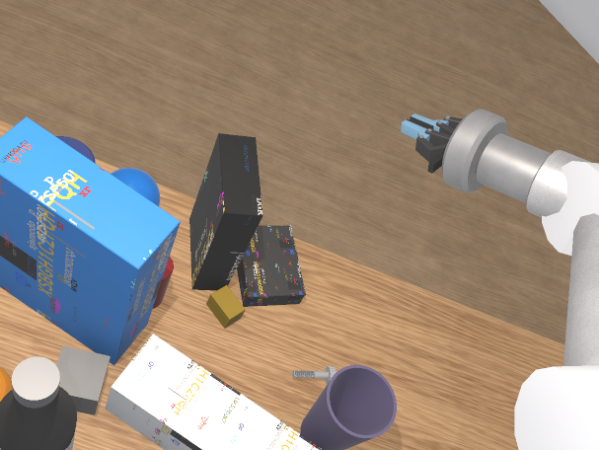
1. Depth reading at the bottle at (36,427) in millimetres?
501 millimeters
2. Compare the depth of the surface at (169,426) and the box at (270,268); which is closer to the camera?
the surface at (169,426)
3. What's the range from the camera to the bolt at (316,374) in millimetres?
767 millimeters
